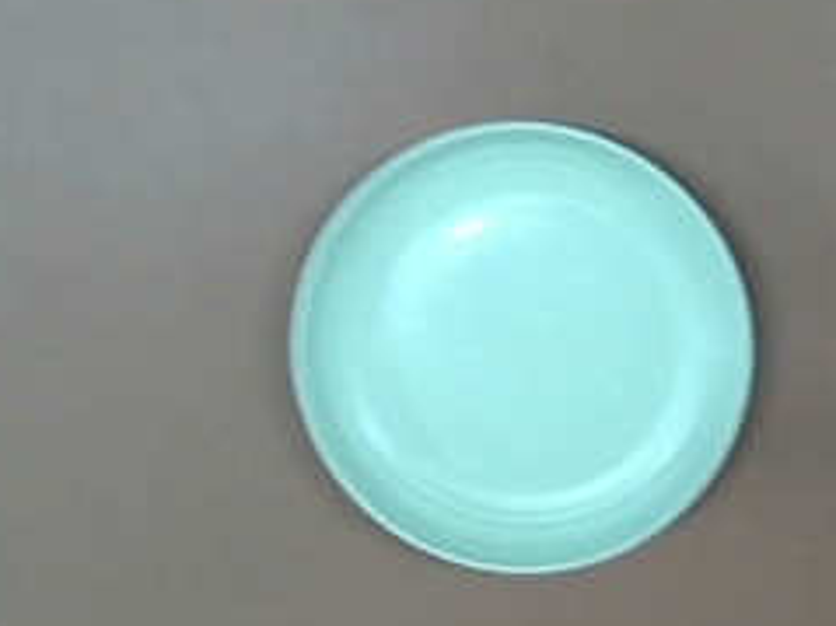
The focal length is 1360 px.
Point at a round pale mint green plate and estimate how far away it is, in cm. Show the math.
Position in the image: (522, 319)
Edges: (292, 347), (753, 347)
Span in pixels = 753 − 292 = 461 px
Real span ≈ 20.2 cm
Depth = focal length × real span / span in pixels = 1360 × 20.2 / 461 = 59.6 cm
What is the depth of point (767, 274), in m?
0.611
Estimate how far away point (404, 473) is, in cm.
61.7
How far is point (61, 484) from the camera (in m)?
0.632
